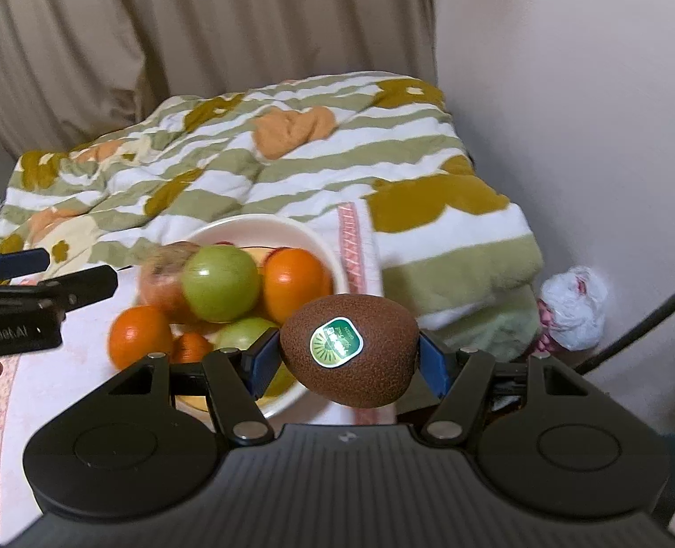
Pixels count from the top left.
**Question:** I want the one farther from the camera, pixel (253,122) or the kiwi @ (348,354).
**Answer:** Between pixel (253,122) and the kiwi @ (348,354), the greater distance from the camera belongs to pixel (253,122).

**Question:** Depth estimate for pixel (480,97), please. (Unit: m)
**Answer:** The distance between the lens and pixel (480,97) is 0.782 m.

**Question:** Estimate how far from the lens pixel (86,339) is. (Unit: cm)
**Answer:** From the viewpoint of this photo, pixel (86,339) is 28.5 cm away.

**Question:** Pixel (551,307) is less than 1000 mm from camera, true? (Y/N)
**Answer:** Y

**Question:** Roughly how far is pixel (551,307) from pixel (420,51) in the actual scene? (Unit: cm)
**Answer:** Measured in 3D, the distance from pixel (551,307) to pixel (420,51) is 100.6 cm.

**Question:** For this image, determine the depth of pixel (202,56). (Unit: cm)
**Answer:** The z-distance from the camera to pixel (202,56) is 104.4 cm.

